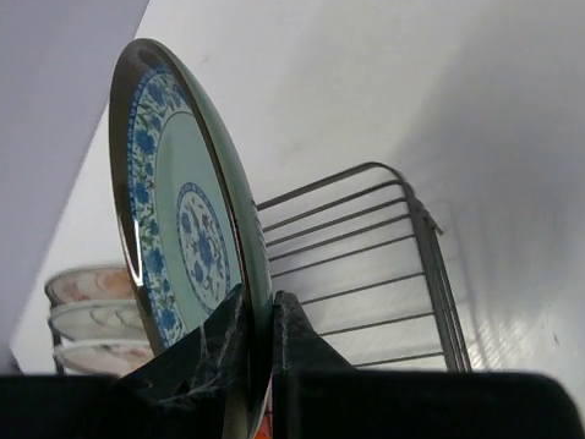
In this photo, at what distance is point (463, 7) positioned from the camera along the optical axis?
0.374 meters

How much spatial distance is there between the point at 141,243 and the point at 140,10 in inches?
19.31

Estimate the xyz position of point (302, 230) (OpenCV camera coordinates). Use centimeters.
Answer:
(0.9, 0.9, 44.3)

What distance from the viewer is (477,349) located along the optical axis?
349mm

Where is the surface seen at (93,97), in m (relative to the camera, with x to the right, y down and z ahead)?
(-0.268, -0.165, 0.639)

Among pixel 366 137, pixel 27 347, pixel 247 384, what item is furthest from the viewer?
pixel 27 347

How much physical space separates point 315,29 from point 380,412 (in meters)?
0.466

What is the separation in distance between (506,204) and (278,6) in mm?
297

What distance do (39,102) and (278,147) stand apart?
34.0 centimetres

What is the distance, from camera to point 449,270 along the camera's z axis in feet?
1.198

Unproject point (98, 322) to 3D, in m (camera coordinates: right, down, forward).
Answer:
(-0.144, 0.076, 0.346)

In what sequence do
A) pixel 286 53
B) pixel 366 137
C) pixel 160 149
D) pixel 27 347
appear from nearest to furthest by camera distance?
pixel 160 149, pixel 366 137, pixel 286 53, pixel 27 347

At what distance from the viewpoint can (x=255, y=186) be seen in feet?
1.588

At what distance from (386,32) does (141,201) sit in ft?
0.927

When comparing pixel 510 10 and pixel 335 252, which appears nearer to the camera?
pixel 510 10

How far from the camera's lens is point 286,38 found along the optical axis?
1.554ft

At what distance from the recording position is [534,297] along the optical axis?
33.1 centimetres

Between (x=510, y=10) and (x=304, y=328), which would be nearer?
(x=304, y=328)

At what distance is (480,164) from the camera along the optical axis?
1.174ft

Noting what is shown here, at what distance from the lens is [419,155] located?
38.6 cm

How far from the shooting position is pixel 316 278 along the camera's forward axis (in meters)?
0.428

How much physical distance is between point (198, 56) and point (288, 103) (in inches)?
5.86
